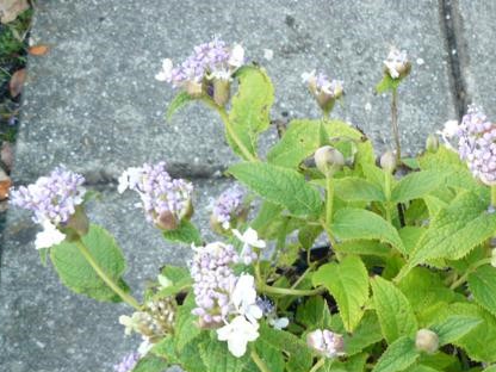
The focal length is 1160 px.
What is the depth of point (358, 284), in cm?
91.8
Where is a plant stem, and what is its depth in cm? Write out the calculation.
Position in the image: (395, 124)
Opposite edges: (394, 88), (397, 163)
Apparent size = sqrt((397 - 394)**2 + (163 - 88)**2) = 75 px
Real size ~ 6.8 cm
Distance = focal length * real size / apparent size = 1160 * 6.8 / 75 = 105.2 cm
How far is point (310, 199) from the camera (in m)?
0.906
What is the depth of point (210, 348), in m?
0.830
